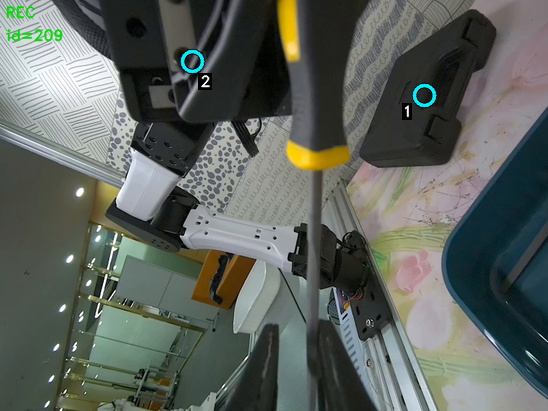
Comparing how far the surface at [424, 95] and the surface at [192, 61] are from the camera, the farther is the surface at [424, 95].
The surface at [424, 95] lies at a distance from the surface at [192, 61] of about 17 inches.
